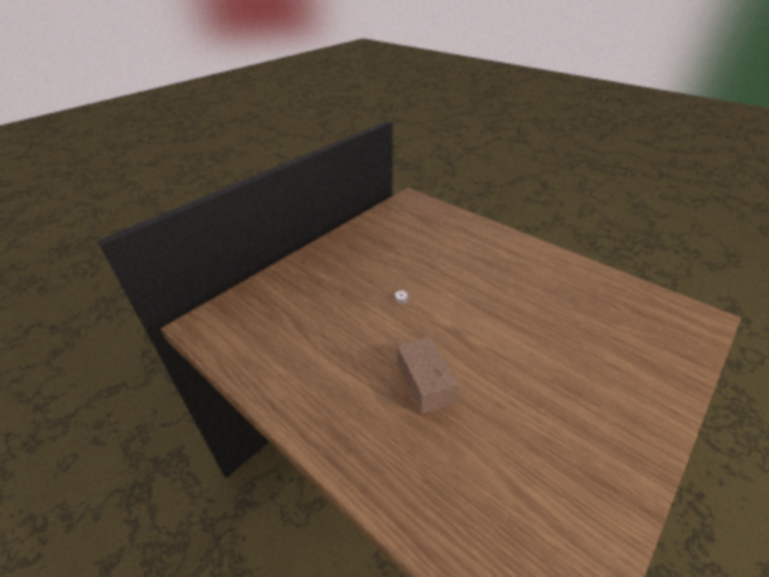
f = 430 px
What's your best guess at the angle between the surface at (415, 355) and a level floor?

0 deg

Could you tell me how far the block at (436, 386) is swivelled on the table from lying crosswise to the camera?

71 deg

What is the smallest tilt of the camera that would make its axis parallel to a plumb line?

50 deg

